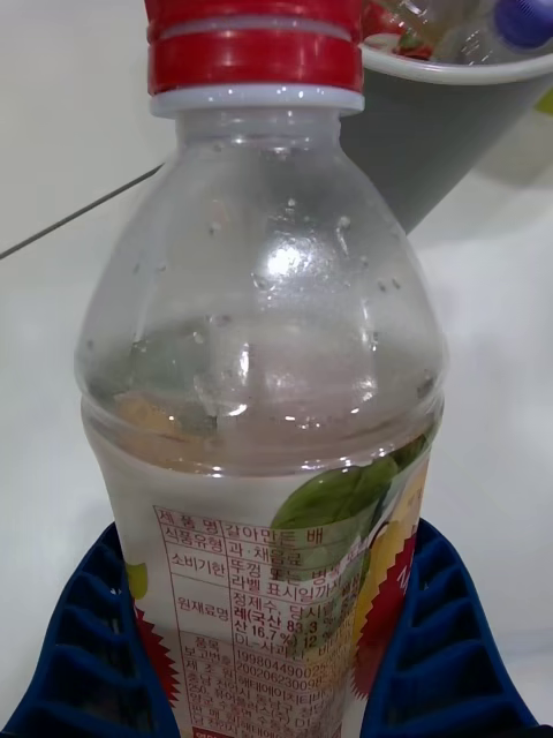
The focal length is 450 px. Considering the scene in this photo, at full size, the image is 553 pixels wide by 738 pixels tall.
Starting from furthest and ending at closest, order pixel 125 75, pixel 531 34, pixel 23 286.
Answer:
pixel 125 75, pixel 23 286, pixel 531 34

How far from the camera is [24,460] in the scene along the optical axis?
351 millimetres

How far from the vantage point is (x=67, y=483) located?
0.35 m

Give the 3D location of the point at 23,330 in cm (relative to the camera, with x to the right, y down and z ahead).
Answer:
(-20.6, -3.4, 36.9)

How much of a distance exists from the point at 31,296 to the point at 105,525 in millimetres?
196

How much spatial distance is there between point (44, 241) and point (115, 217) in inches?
2.49

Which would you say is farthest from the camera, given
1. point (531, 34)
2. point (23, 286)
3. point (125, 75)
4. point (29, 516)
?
point (125, 75)

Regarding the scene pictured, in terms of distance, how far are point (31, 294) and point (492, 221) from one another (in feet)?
1.36

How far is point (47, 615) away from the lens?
333 mm

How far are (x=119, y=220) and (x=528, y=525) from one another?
428 mm

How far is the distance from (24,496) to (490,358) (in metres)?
0.40

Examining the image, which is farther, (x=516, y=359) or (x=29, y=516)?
(x=516, y=359)

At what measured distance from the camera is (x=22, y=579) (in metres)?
0.34

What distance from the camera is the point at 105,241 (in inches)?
15.28

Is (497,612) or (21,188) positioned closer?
(497,612)

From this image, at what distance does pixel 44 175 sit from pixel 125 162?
0.233ft

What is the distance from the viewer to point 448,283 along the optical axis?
0.40 metres

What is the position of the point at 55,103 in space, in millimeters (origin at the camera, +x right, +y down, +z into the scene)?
(-199, -244, 408)

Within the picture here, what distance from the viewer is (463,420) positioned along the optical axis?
379mm

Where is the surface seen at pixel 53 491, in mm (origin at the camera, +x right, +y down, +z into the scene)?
(-172, 93, 349)

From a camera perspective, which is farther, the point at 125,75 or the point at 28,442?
the point at 125,75

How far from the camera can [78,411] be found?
362mm

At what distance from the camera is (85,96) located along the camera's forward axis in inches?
16.17
